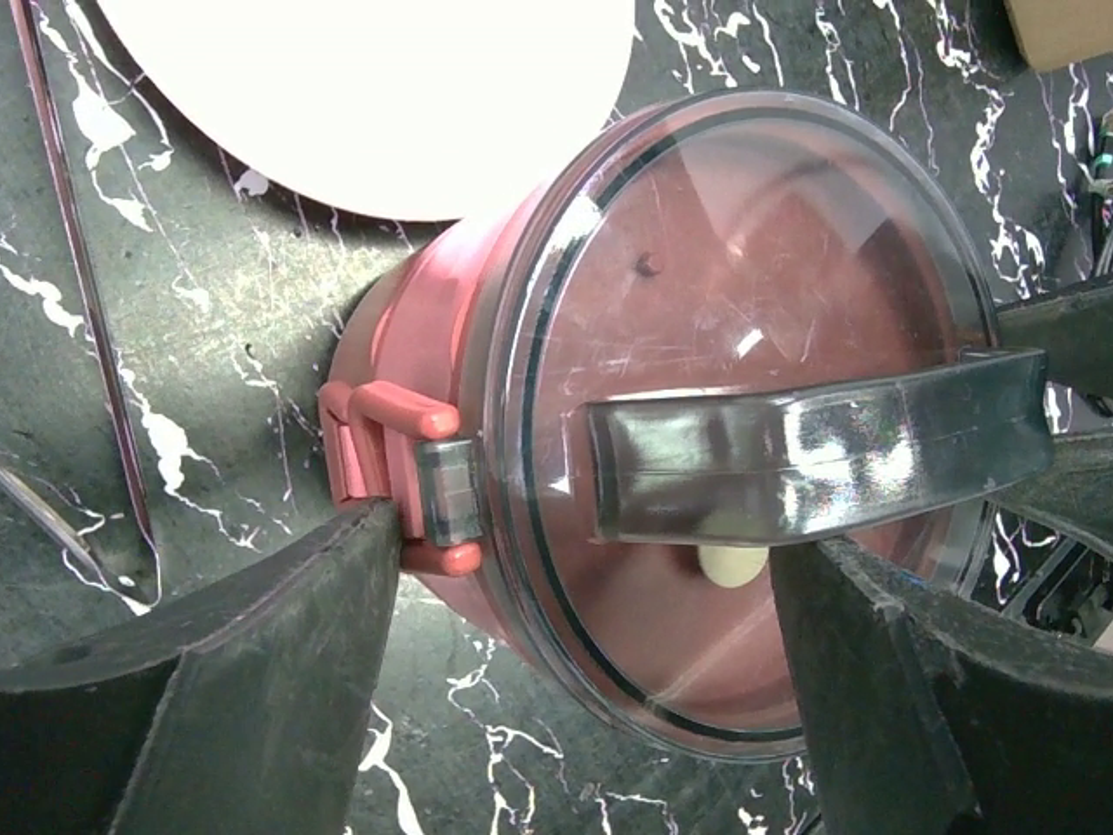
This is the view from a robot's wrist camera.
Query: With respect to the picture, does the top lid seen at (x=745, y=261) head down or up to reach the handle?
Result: Down
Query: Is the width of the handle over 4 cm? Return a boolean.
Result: False
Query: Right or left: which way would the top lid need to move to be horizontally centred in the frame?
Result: Left
